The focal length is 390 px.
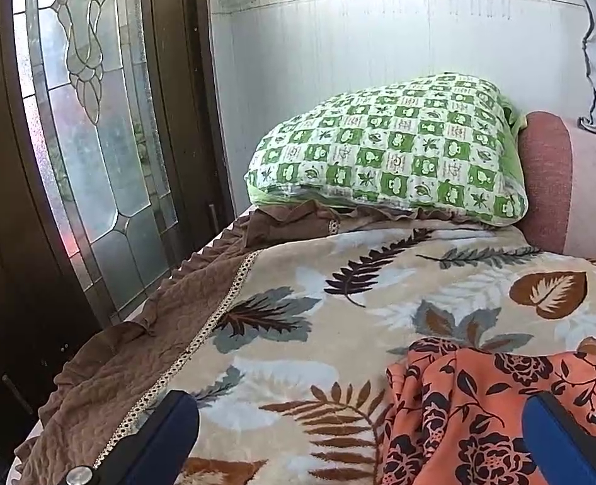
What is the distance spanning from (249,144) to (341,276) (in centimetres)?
78.7

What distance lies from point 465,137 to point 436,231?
0.17 meters

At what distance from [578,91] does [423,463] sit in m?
0.89

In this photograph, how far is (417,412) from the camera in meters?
0.30

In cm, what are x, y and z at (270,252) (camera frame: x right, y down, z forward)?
(-4.1, 1.5, 57.0)

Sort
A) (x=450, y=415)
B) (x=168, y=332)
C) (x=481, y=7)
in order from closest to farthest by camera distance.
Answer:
(x=450, y=415) → (x=168, y=332) → (x=481, y=7)

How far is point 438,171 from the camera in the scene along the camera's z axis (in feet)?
1.94

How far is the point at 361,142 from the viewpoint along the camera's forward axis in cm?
65.3

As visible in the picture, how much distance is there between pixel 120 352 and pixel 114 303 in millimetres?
514

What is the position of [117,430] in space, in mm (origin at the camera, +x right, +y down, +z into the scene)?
(-199, 189, 343)

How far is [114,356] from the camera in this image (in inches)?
17.43

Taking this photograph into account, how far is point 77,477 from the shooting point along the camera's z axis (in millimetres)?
64

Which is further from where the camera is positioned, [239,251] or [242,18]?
[242,18]

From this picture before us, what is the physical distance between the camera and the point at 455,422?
254 millimetres

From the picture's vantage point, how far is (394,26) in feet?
2.77

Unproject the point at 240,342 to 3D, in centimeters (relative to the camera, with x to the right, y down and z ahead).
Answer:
(-7.3, 12.1, 46.1)

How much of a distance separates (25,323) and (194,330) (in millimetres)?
487

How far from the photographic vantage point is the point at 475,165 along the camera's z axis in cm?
56.7

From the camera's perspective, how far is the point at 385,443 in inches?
11.54

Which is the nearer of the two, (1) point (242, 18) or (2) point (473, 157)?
(2) point (473, 157)

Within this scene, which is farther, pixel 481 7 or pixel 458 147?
pixel 481 7

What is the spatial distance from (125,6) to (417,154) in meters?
0.78

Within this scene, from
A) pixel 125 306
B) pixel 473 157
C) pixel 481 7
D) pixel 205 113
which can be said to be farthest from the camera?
pixel 205 113
